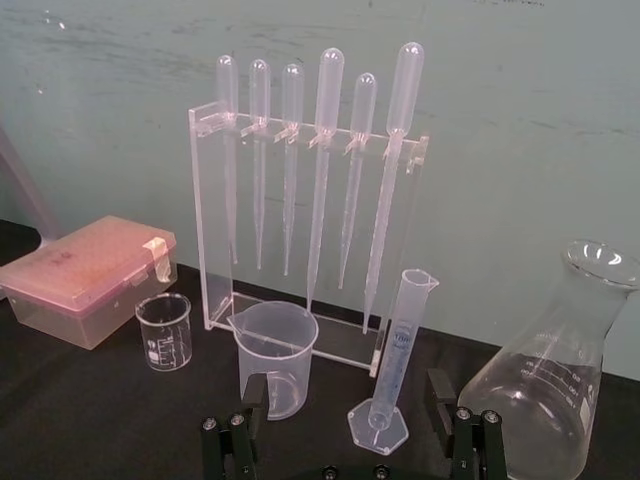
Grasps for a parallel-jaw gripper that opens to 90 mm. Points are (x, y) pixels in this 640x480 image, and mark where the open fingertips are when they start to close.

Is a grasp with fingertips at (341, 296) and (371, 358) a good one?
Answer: No

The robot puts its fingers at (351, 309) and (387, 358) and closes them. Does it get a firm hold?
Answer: No

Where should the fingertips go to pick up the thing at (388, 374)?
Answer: [[376, 307], [444, 326]]

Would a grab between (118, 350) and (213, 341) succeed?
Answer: Yes

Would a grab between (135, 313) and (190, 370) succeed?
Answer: Yes

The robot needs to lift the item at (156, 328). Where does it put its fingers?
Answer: [[133, 320], [180, 368]]

